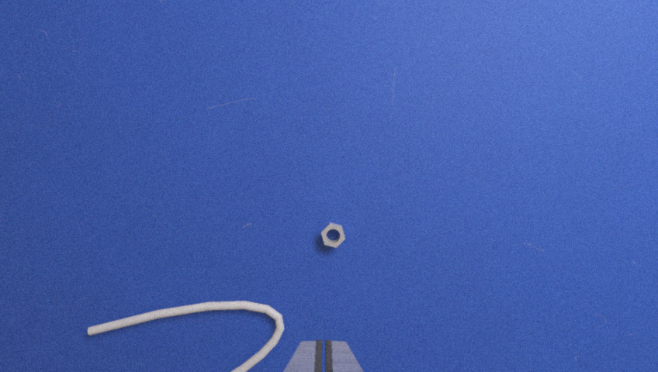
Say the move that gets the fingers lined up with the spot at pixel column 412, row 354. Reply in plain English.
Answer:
6.8 cm right and 9.2 cm down, roughly.
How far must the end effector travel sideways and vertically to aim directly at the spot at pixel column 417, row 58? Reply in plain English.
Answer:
Move the gripper 7.0 cm right and 13.6 cm up.
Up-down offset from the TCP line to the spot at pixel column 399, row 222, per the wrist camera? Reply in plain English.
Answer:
It's 1.3 cm up.
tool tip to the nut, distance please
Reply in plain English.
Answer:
About 16.2 cm straight-line.
